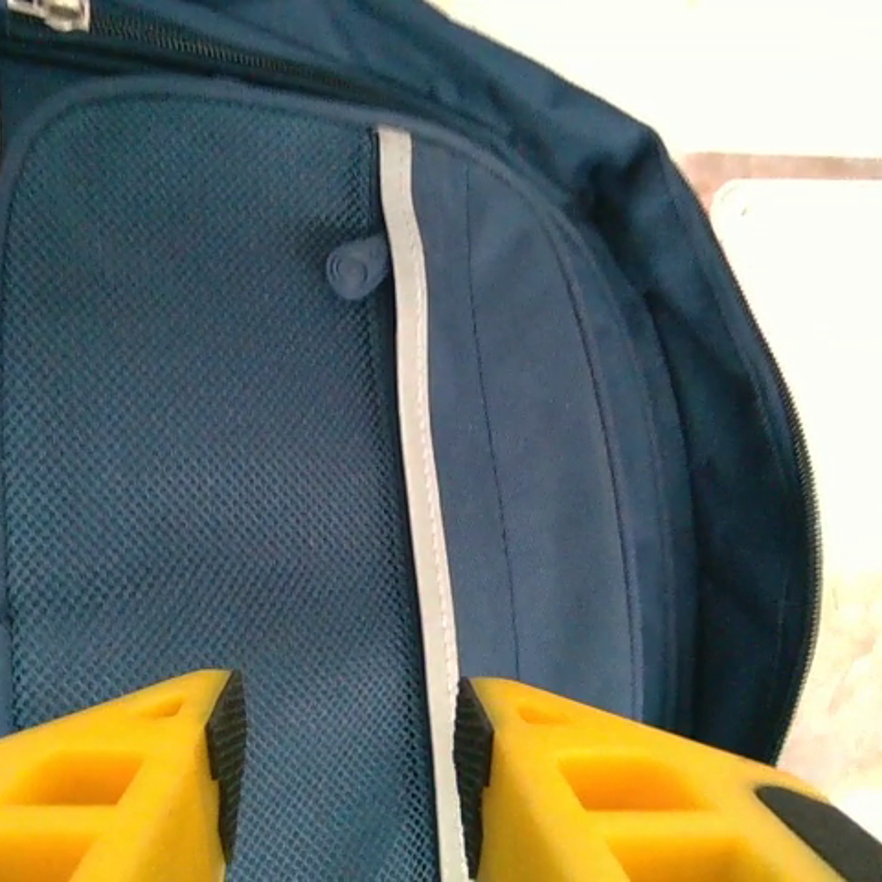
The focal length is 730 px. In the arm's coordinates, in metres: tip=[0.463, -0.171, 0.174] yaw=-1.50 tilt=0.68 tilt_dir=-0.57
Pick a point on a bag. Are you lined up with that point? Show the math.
Bag: pixel (335, 357)
Spot straight below the gripper: (208, 622)
Error right in the picture ~ 0.032 m
Error up in the picture ~ 0.063 m
Picture right, in the arm's axes = (cos(yaw), sin(yaw)) = (cos(-1.50), sin(-1.50)) = (0.071, -0.997)
Picture up, in the arm's axes = (-sin(yaw), cos(yaw)) = (0.997, 0.071)
Move = error right * picture right + error up * picture up = 0.032 * (0.071, -0.997) + 0.063 * (0.997, 0.071) = (0.065, -0.027) m
Goal = tip + move = (0.463, -0.171) + (0.065, -0.027) = (0.528, -0.198) m
Distance to move = sqrt(0.065**2 + (-0.027)**2) = 0.070 m
Lined up (within 0.02 m)? 0.070 >= 0.02, so no
